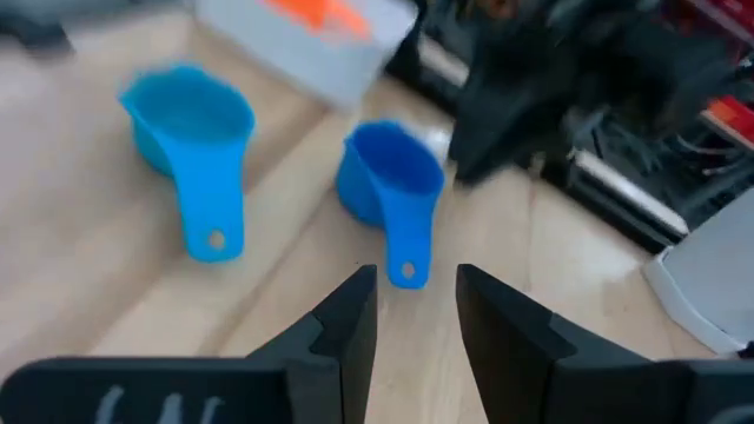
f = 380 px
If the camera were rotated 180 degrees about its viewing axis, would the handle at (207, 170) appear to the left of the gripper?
No
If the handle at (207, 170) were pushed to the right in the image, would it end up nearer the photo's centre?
Yes
